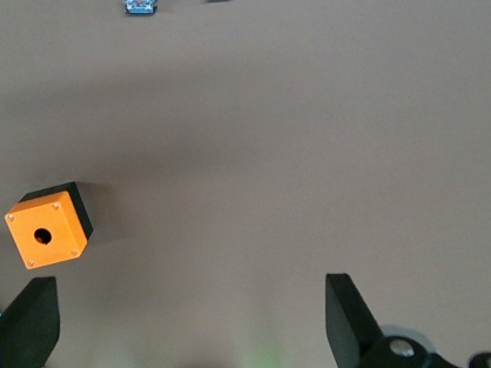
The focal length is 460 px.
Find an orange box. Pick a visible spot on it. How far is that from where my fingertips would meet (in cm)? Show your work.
Where the fingertips would meet: at (192, 282), depth ≈ 16.4 cm
Orange box: at (48, 223), depth ≈ 55.1 cm
Ahead = object depth - fingertip depth = 55.1 - 16.4 = 38.7 cm
Right of the fingertips ≈ -20.0 cm
Down from the fingertips ≈ 7.0 cm
Distance = sqrt(ahead^2 + right^2 + down^2) = sqrt(38.7^2 + (-20.0)^2 + 7.0^2) = 44.1 cm
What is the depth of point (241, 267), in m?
0.640
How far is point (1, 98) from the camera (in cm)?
57.5
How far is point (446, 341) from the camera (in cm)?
67.6
